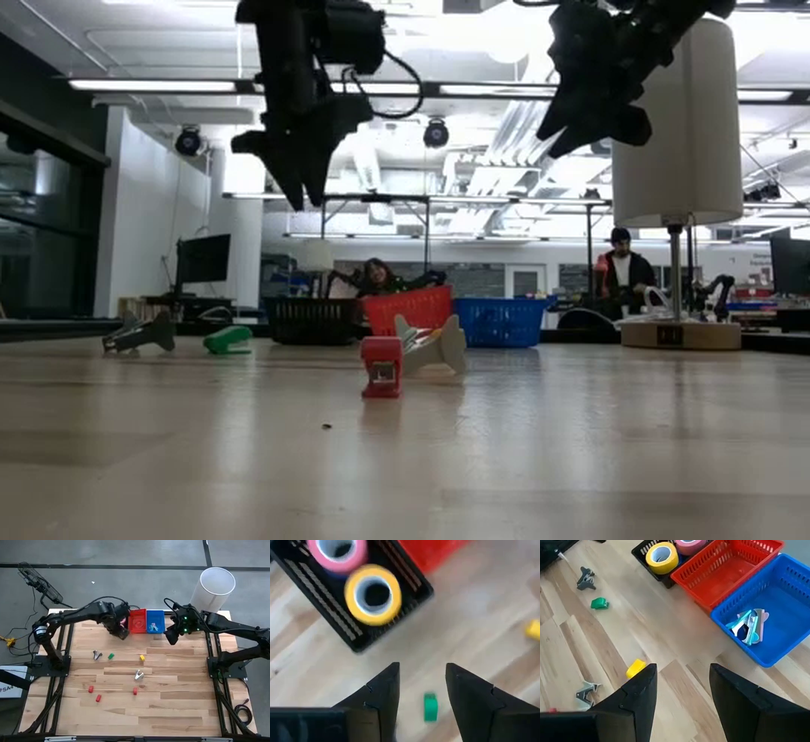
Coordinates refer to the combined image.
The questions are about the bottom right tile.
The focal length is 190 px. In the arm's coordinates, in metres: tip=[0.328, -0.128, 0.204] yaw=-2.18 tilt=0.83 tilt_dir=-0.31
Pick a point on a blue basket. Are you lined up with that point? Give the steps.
Blue basket: at (791, 598)
Spot straight below the gripper: (716, 702)
Offset right in the picture ≈ 0.142 m
Offset up in the picture ≈ 0.164 m
Picture right, in the arm's axes = (cos(yaw), sin(yaw)) = (cos(-2.18), sin(-2.18)) = (-0.572, -0.820)
Picture up, in the arm's axes = (-sin(yaw), cos(yaw)) = (0.820, -0.572)
Move = offset right × picture right + offset up × picture up = 0.142 × (-0.572, -0.820) + 0.164 × (0.820, -0.572) = (0.053, -0.210) m
New position = tip + move = (0.328, -0.128) + (0.053, -0.210) = (0.381, -0.338) m
Length of the move = √(0.053² + (-0.210)²) = 0.217 m
Lined up (within 0.02 m)? 0.217 ≥ 0.02, so no
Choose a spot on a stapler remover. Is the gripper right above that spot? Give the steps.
Stapler remover: at (748, 626)
Spot straight below the gripper: (716, 702)
Offset right in the picture ≈ 0.063 m
Offset up in the picture ≈ 0.110 m
Picture right, in the arm's axes = (cos(yaw), sin(yaw)) = (cos(-2.18), sin(-2.18)) = (-0.572, -0.820)
Picture up, in the arm's axes = (-sin(yaw), cos(yaw)) = (0.820, -0.572)
Move = offset right × picture right + offset up × picture up = 0.063 × (-0.572, -0.820) + 0.110 × (0.820, -0.572) = (0.054, -0.115) m
New position = tip + move = (0.328, -0.128) + (0.054, -0.115) = (0.382, -0.243) m
Length of the move = √(0.054² + (-0.115)²) = 0.127 m
Lined up (within 0.02 m)? 0.127 ≥ 0.02, so no
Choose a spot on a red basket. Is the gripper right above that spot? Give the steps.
Red basket: at (727, 563)
Spot straight below the gripper: (716, 702)
Offset right in the picture ≈ 0.049 m
Offset up in the picture ≈ 0.261 m
Picture right, in the arm's axes = (cos(yaw), sin(yaw)) = (cos(-2.18), sin(-2.18)) = (-0.572, -0.820)
Picture up, in the arm's axes = (-sin(yaw), cos(yaw)) = (0.820, -0.572)
Move = offset right × picture right + offset up × picture up = 0.049 × (-0.572, -0.820) + 0.261 × (0.820, -0.572) = (0.186, -0.189) m
New position = tip + move = (0.328, -0.128) + (0.186, -0.189) = (0.514, -0.317) m
Length of the move = √(0.186² + (-0.189)²) = 0.265 m
Lined up (within 0.02 m)? 0.265 ≥ 0.02, so no
